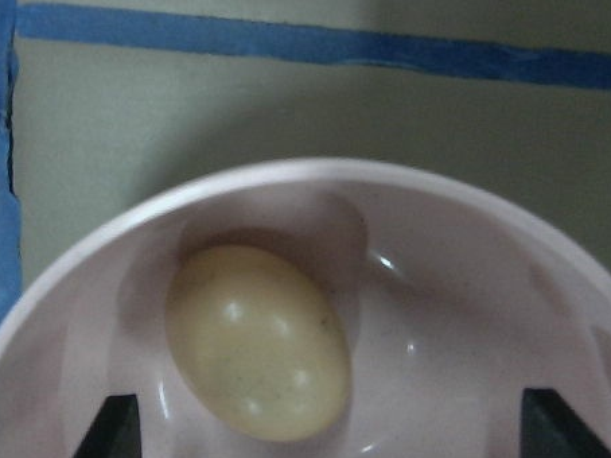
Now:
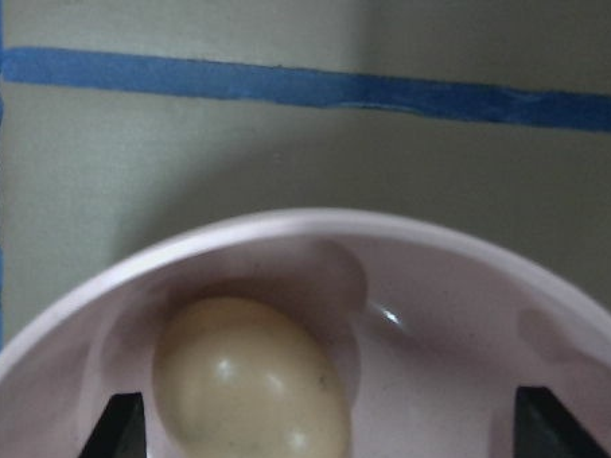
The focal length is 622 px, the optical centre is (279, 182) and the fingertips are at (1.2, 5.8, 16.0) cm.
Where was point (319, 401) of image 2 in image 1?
[322, 342]
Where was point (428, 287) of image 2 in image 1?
[427, 237]
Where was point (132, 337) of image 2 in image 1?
[145, 282]
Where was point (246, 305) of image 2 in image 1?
[253, 252]
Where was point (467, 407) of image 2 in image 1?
[462, 351]
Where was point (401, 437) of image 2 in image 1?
[399, 378]
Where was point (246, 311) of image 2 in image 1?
[253, 258]
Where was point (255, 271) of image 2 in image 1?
[261, 221]
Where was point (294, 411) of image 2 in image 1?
[297, 351]
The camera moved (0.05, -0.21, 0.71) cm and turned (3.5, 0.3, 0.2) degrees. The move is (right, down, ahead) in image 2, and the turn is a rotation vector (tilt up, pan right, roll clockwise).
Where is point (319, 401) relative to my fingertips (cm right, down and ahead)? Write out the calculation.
Same point in image 1: (322, 342)
Lens distortion: small
With the camera's turn undone = (322, 342) rotated by (-3.5, -0.3, -0.2) degrees = (320, 383)
Disparity in y = 383 - 401 = -18 px
Pixels from centre = 383 - 182 = 201 px
Depth = (focal length * move down - pixels from centre * move ahead) / disparity = (622 * (-0.21) - 201 * 0.71) / (-18) = (-130.62 - 142.71) / (-18) = -273.33 / (-18) = 15.2 cm
Right of the camera = (x - centre x) * depth / focal length = (319 - 279) * 15.2 / 622 = 1.0 cm
Down from the camera = (y - centre y) * depth / focal length = (401 - 182) * 15.2 / 622 = 5.4 cm
Offset = (right, down, depth) - fingertips = (1.0, 5.4, 15.2) - (1.2, 5.8, 16.0) = (-0.2, -0.4, -0.8) cm
Between the fingers? yes
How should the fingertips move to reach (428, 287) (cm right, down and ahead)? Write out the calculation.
Same point in image 1: (427, 237)
Lens distortion: small
With the camera's turn undone = (427, 237) rotated by (-3.5, -0.3, -0.2) degrees = (425, 275)
Disparity in y = 275 - 287 = -12 px
Pixels from centre = 275 - 182 = 93 px
Depth = (focal length * move down - pixels from centre * move ahead) / disparity = (622 * (-0.21) - 93 * 0.71) / (-12) = (-130.62 - 66.03) / (-12) = -196.65 / (-12) = 16.4 cm
Right of the camera = (x - centre x) * depth / focal length = (428 - 279) * 16.4 / 622 = 3.9 cm
Down from the camera = (y - centre y) * depth / focal length = (287 - 182) * 16.4 / 622 = 2.8 cm
Offset = (right, down, depth) - fingertips = (3.9, 2.8, 16.4) - (1.2, 5.8, 16.0) = (2.7, -3.0, 0.4) cm
Between the fingers? no
